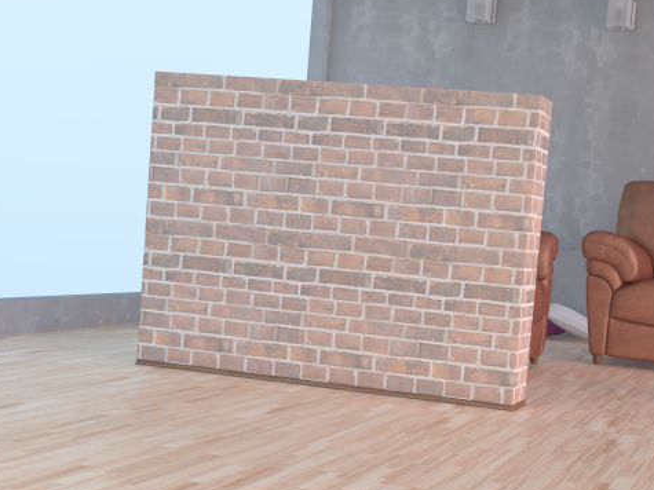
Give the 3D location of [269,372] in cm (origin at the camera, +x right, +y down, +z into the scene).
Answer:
(-20, 45, 437)

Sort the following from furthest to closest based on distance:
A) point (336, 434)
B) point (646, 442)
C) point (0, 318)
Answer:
1. point (0, 318)
2. point (646, 442)
3. point (336, 434)

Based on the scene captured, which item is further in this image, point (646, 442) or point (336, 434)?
point (646, 442)

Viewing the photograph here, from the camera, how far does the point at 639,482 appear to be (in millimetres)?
2956

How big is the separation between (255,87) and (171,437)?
5.35 feet

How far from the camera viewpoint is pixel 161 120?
4.53m

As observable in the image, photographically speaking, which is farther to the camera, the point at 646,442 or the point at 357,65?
the point at 357,65

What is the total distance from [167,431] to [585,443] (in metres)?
1.20

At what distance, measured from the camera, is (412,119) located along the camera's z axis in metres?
4.19

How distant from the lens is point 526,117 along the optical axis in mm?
4046

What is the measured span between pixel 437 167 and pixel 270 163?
2.00ft

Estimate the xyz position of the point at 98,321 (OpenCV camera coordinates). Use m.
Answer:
(-1.06, 0.36, 5.85)

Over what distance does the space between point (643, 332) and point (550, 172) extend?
212cm

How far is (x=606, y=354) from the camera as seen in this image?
5.82m

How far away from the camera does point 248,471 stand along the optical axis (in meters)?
2.79

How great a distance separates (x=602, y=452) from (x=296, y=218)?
148cm

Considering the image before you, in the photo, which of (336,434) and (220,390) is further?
(220,390)

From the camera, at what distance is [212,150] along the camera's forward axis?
4.46 meters

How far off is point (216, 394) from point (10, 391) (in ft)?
2.05

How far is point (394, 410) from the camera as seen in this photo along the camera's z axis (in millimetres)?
3866

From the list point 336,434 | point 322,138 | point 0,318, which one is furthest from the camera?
point 0,318

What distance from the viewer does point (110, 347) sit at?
502 centimetres

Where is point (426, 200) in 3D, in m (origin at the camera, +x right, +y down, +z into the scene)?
(0.34, -0.15, 4.17)
